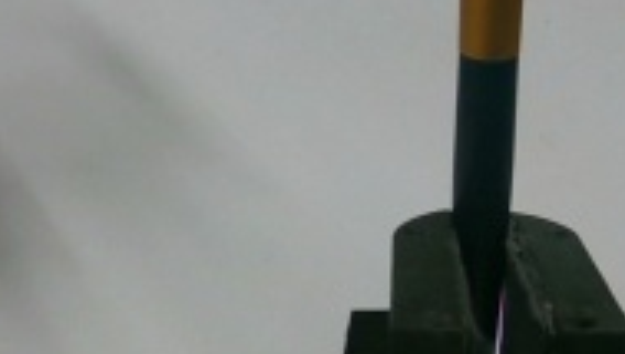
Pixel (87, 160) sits 0.287 metres from the camera.
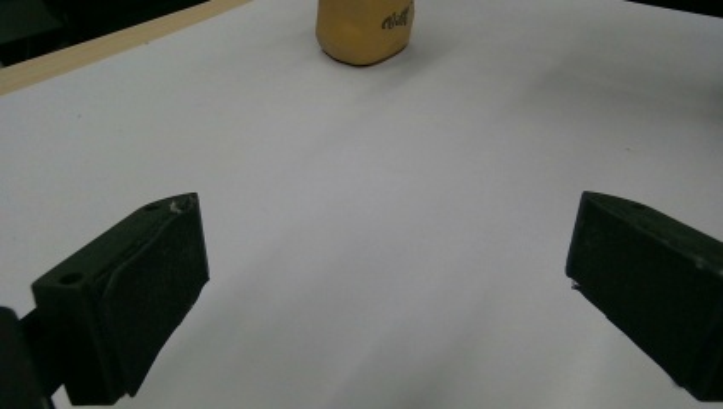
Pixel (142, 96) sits 0.271 metres from the camera.
